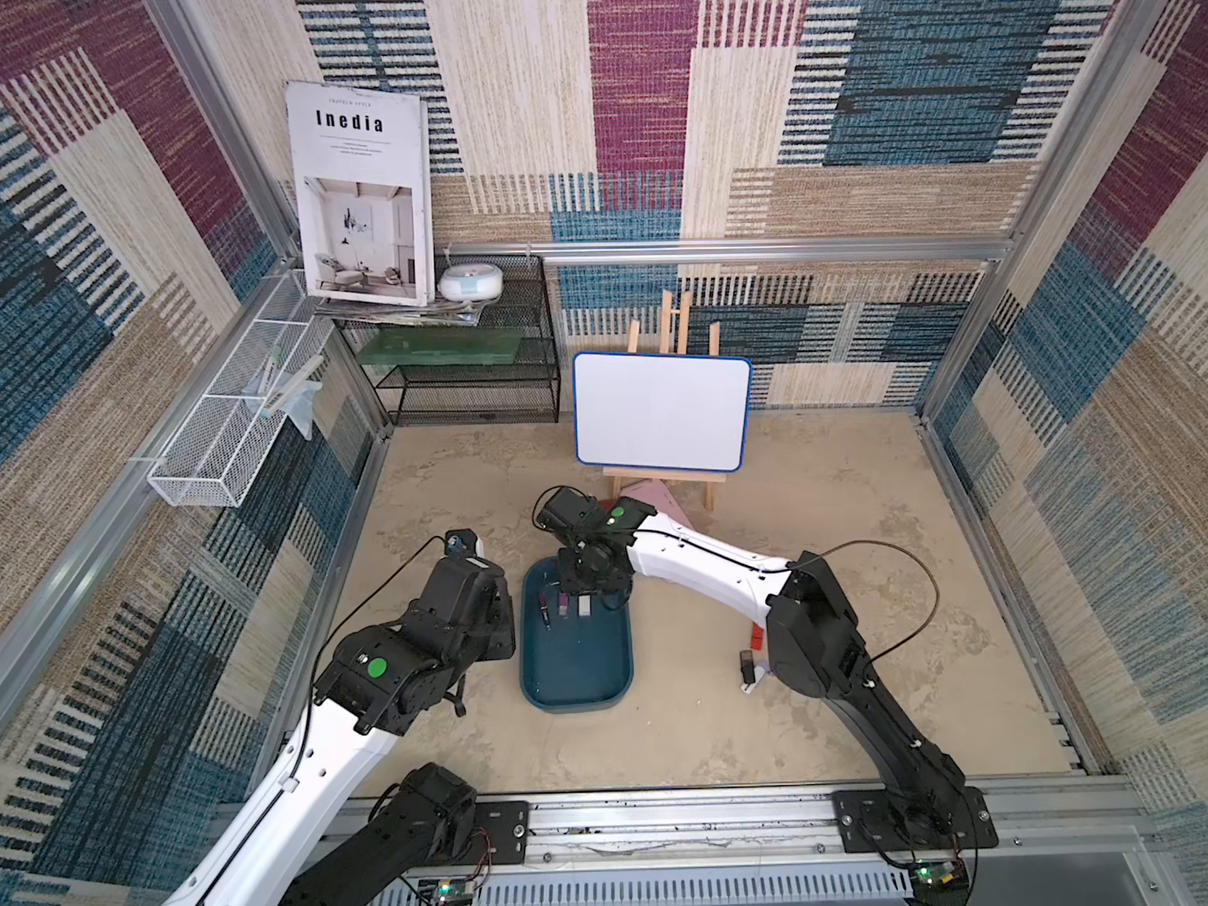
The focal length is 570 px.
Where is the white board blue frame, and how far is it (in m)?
(703, 423), 0.975 m
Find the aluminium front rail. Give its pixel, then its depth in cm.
(644, 850), 74.0 cm
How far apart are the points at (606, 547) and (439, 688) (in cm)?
23.7
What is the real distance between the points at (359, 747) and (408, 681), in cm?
5.5
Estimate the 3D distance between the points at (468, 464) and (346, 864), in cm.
73.8
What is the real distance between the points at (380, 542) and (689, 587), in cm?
66.7
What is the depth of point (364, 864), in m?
0.55
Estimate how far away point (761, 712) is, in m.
0.85
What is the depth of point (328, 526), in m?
1.07
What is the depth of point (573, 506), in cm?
73.5
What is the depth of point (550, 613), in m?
0.94
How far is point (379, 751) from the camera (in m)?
0.46
